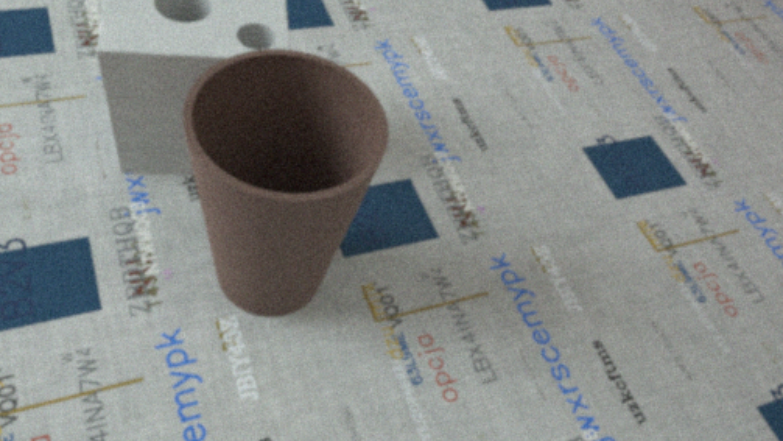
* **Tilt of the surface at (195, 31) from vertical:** 90 degrees
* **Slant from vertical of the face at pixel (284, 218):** 6 degrees
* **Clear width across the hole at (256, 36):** 1.7 cm
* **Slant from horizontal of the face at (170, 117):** 90 degrees
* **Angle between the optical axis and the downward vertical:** 38 degrees
